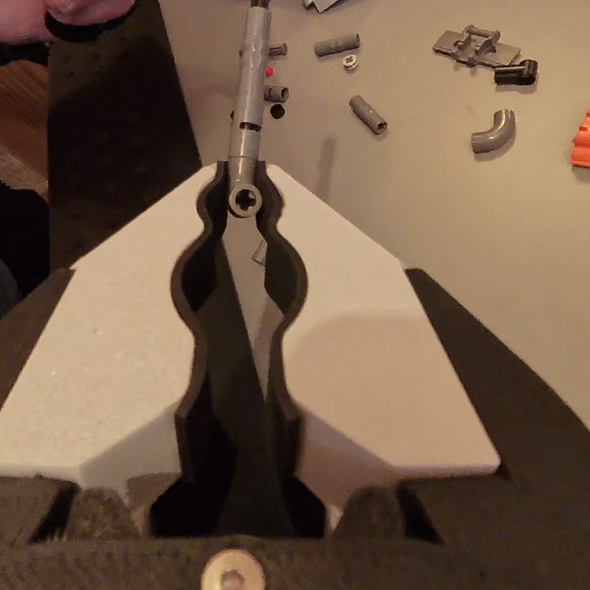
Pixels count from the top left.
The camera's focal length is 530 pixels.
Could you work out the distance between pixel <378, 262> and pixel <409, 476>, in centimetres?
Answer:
4.1 cm
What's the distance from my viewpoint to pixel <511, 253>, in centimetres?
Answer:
20.6 cm
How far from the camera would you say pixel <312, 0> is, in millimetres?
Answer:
291 mm
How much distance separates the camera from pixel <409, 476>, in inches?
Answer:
2.7 in
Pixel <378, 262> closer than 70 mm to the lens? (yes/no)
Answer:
no
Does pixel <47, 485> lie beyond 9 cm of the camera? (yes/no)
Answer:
no
